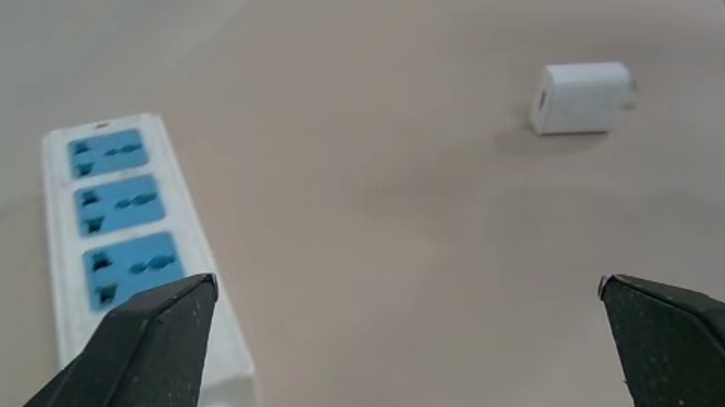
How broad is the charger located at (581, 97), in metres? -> ~0.038 metres
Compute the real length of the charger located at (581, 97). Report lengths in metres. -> ~0.055 metres
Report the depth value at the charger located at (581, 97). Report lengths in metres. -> ~0.329 metres
